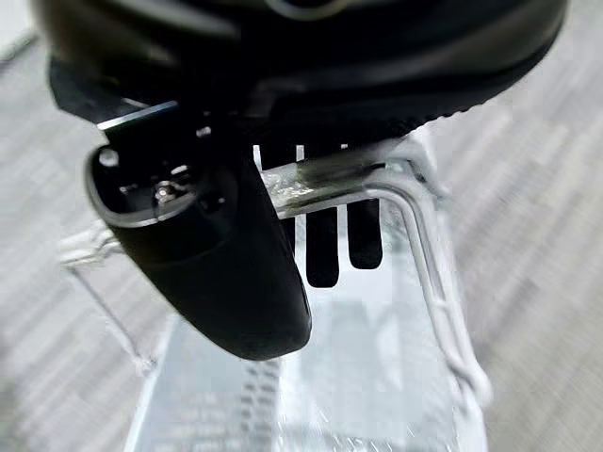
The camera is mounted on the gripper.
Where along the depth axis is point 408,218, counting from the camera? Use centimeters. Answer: Looks like 10 centimeters.
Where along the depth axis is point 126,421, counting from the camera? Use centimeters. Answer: Looks like 66 centimeters.
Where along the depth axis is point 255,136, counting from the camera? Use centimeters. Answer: Looks like 7 centimeters.
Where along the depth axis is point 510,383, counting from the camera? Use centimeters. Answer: Looks like 51 centimeters.
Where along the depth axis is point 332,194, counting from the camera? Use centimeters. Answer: Looks like 9 centimeters.
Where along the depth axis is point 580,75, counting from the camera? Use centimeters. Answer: Looks like 75 centimeters.
